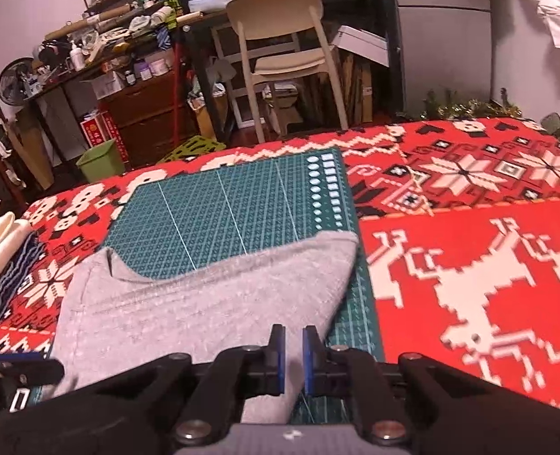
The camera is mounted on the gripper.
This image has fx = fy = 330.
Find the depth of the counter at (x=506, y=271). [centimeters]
21.9 centimeters
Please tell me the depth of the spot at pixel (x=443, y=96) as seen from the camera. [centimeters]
128.4 centimeters
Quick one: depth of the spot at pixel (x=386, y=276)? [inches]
9.7 inches
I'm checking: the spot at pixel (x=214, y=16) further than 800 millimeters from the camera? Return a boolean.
True
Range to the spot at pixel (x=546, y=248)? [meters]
0.222 meters
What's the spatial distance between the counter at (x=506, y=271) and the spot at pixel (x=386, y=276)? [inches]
4.0 inches
